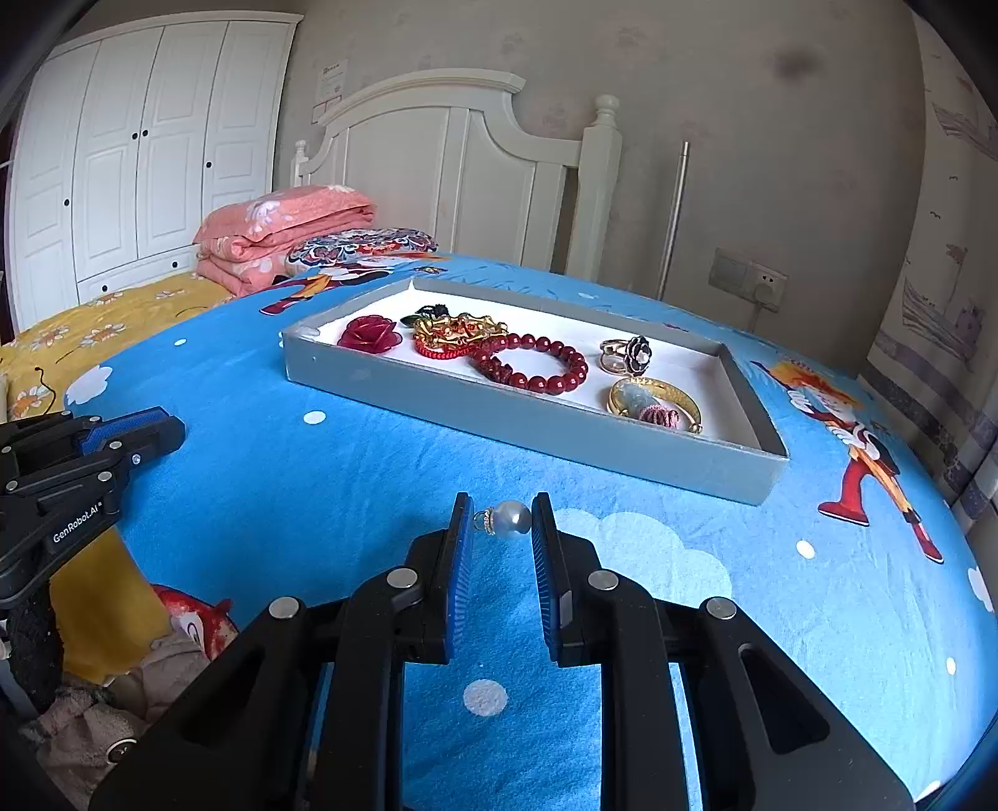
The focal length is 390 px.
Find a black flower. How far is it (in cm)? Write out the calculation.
Pixel: (627, 355)
Edges: (599, 356), (652, 356)
Size in the image = 652 - 599 = 53 px
Physical size ≈ 3.9 cm
Depth = focal length * physical size / size in the image = 390 * 3.9 / 53 = 28.7 cm
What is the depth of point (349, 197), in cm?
108.7
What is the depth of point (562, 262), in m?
0.90
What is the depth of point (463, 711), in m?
0.09
